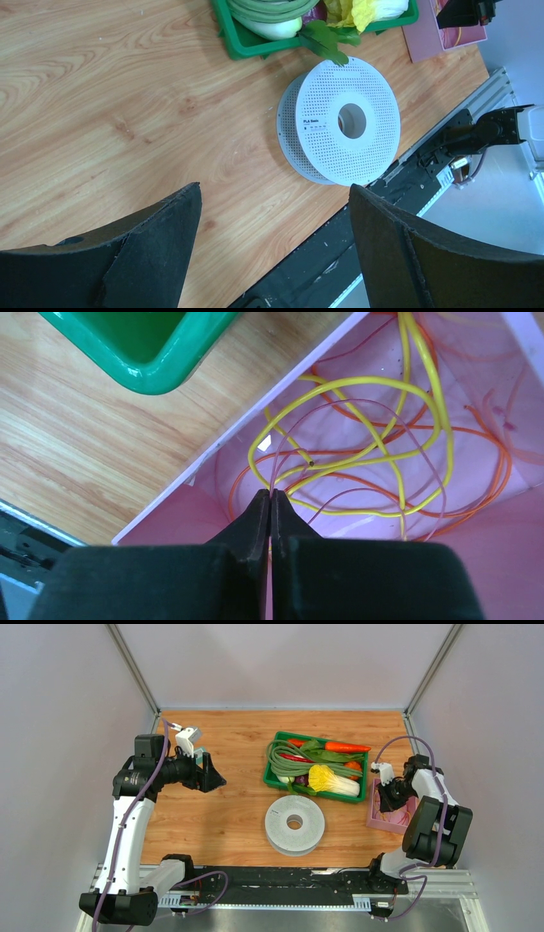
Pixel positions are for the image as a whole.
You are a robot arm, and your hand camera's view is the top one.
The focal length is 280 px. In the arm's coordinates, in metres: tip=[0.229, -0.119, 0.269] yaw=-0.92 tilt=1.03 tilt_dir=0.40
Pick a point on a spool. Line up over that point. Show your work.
Spool: pixel (327, 144)
Spot straight below the gripper: (202, 183)
Error right in the image ~ 0.166 m
Error up in the image ~ 0.057 m
Image right, in the arm's axes = (cos(yaw), sin(yaw)) = (cos(-0.92), sin(-0.92)) = (0.606, -0.796)
Image up, in the arm's axes = (-sin(yaw), cos(yaw)) = (0.796, 0.606)
Move = error right * image right + error up * image up = 0.166 * (0.606, -0.796) + 0.057 * (0.796, 0.606) = (0.146, -0.098) m
New position = tip + move = (0.229, -0.119) + (0.146, -0.098) = (0.375, -0.217) m
Length of the move = sqrt(0.146**2 + (-0.098)**2) = 0.176 m
Lined up before the move (within 0.02 m)? 0.176 >= 0.02, so no
